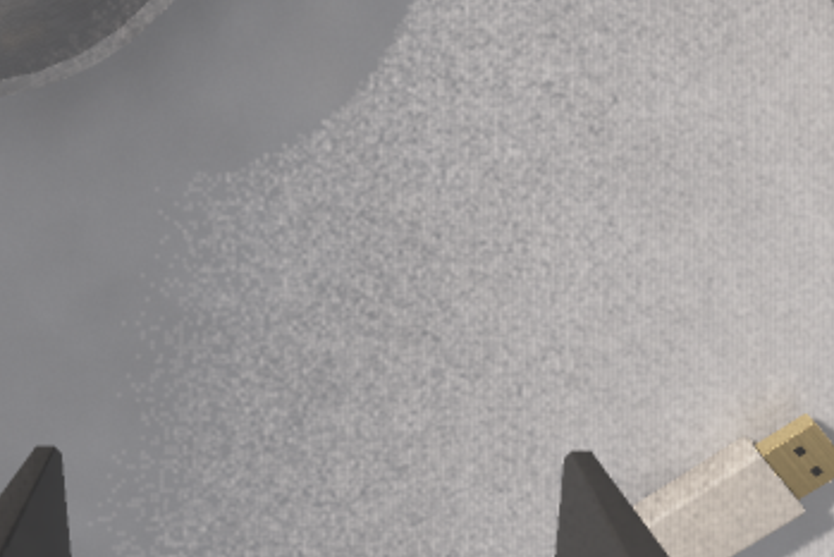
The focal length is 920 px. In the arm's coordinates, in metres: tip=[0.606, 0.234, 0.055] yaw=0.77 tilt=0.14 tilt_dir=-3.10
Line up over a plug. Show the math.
Plug: pixel (739, 496)
Going straight down, the gripper lands at: (363, 232)
Offset right in the picture ≈ 0.075 m
Offset up in the picture ≈ -0.049 m
Picture right, in the arm's axes = (cos(yaw), sin(yaw)) = (cos(0.77), sin(0.77)) = (0.718, 0.696)
Picture up, in the arm's axes = (-sin(yaw), cos(yaw)) = (-0.696, 0.718)
Move = offset right * picture right + offset up * picture up = 0.075 * (0.718, 0.696) + (-0.049) * (-0.696, 0.718) = (0.088, 0.017) m
Goal = tip + move = (0.606, 0.234) + (0.088, 0.017) = (0.694, 0.251) m
Length of the move = sqrt(0.088^2 + 0.017^2) = 0.090 m
Lined up before the move (within 0.02 m)? 0.090 >= 0.02, so no
